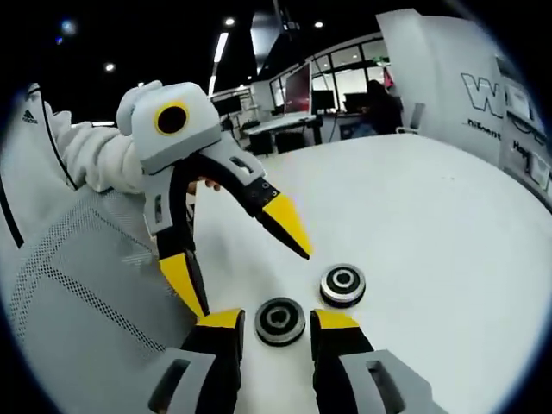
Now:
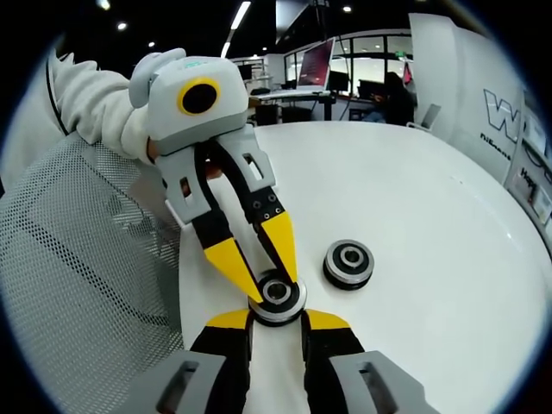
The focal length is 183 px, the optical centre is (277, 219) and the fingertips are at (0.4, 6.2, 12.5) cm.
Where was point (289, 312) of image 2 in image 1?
[292, 332]
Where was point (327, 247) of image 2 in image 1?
[321, 273]
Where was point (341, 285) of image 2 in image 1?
[336, 305]
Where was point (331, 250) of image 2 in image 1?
[325, 275]
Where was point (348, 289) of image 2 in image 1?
[343, 307]
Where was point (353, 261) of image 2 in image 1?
[345, 282]
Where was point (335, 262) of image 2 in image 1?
[329, 286]
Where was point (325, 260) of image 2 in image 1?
[320, 285]
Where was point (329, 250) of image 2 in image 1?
[322, 276]
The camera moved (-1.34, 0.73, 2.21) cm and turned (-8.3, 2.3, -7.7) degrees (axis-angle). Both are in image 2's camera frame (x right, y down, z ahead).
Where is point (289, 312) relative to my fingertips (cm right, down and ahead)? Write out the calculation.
Match in image 1: (292, 332)
Lens distortion: too large to triangulate
Estimated depth ≈ 11.1 cm
Right of the camera ≈ 0.8 cm
Down from the camera ≈ 6.2 cm
From the fingertips = (right, down, depth) − fingertips = (0.8, 6.2, 11.1) − (0.4, 6.2, 12.5) = (0.4, 0.0, -1.4) cm
Would the fingertips close on that exact spot? yes
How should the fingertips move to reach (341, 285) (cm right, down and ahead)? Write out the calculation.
Match in image 1: (336, 305)
Lens distortion: significant, but it mostly cancels in the depth
With the camera's turn undone = (336, 305) rotated by (8.3, -2.3, 7.7) degrees = (315, 280)
Parallax in x = 315 − 341 = -26 px
Pixels from centre = 315 − 277 = 38 px
Depth = (focal length × move right − pixels from centre × move ahead) ÷ parallax = (183 × (-1.34) − 38 × 2.21) ÷ (-26) = (-245.22 − 83.98) ÷ (-26) = -329.2 ÷ (-26) = 12.7 cm
Right of the camera ≈ 4.8 cm
Down from the camera ≈ 5.0 cm
From the fingertips = (right, down, depth) − fingertips = (4.8, 5.0, 12.7) − (0.4, 6.2, 12.5) = (4.4, -1.2, 0.2) cm
Would the fingertips close on that exact spot? maybe
